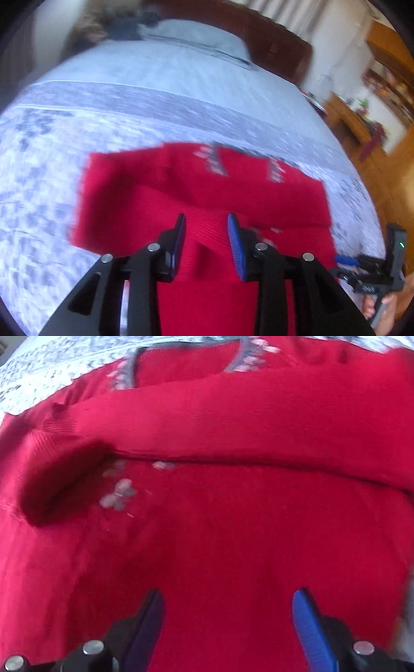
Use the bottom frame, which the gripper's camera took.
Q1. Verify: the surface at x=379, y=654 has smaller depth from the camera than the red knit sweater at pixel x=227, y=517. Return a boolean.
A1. true

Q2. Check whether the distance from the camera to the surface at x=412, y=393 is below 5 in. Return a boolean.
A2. false

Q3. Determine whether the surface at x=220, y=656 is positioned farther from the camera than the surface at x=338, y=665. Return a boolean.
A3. true

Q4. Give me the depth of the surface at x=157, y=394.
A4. Roughly 11.1 in.

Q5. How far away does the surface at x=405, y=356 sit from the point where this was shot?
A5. Roughly 6.7 in from the viewpoint.

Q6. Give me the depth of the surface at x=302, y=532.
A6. It's roughly 6.5 in from the lens.

